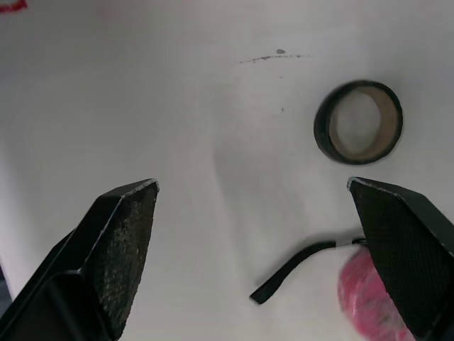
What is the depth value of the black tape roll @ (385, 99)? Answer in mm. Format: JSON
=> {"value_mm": 143}
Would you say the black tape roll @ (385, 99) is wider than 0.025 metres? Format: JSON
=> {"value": true}
